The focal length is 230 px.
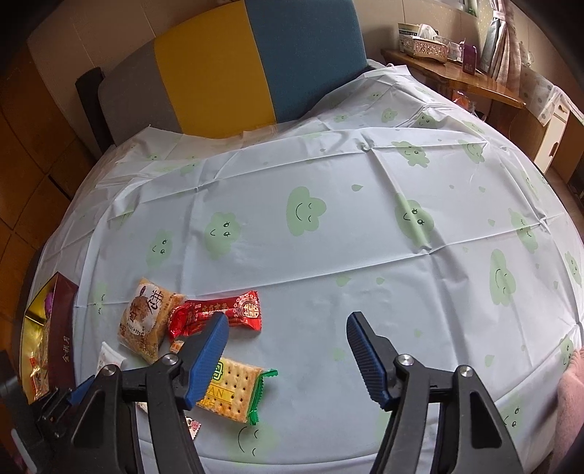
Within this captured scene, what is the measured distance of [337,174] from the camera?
264mm

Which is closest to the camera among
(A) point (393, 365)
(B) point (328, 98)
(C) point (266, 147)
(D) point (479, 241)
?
(A) point (393, 365)

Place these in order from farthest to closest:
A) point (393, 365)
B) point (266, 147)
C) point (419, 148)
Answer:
point (266, 147), point (419, 148), point (393, 365)

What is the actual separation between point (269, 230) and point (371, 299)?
12.7 cm

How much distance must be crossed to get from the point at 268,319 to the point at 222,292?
2.24 inches

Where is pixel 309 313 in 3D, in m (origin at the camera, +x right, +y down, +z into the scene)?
(0.019, 0.051, 0.189)

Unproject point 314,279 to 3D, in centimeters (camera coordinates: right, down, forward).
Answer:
(2.5, 2.2, 20.4)

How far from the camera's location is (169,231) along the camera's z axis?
273mm

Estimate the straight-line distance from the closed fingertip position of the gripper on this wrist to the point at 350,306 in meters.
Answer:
0.08

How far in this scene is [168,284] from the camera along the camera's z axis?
0.23 metres

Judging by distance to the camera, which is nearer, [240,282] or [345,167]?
[240,282]

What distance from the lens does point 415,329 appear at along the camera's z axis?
0.16 m

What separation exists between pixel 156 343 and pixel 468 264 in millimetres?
321

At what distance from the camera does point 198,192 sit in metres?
0.30

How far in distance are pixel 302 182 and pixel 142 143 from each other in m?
0.68

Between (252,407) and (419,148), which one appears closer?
(252,407)

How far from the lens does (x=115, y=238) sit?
0.29 meters

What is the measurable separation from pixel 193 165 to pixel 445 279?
39.8 cm

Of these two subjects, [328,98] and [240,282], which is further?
[328,98]

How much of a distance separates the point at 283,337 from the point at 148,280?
16.7 cm

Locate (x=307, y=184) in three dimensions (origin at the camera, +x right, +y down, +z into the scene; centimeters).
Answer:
(2.5, -8.6, 26.5)

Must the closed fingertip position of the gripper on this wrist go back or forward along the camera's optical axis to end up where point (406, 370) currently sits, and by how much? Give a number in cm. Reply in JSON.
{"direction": "back", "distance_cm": 6.4}

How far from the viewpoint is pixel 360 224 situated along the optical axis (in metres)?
0.22

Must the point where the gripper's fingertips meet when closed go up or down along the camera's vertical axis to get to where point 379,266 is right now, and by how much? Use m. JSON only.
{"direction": "up", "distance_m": 0.025}

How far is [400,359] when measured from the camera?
0.07 m

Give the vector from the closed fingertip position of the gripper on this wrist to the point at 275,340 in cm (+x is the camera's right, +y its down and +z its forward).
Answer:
(-1.1, 3.7, 5.3)

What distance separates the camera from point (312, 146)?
30.2cm
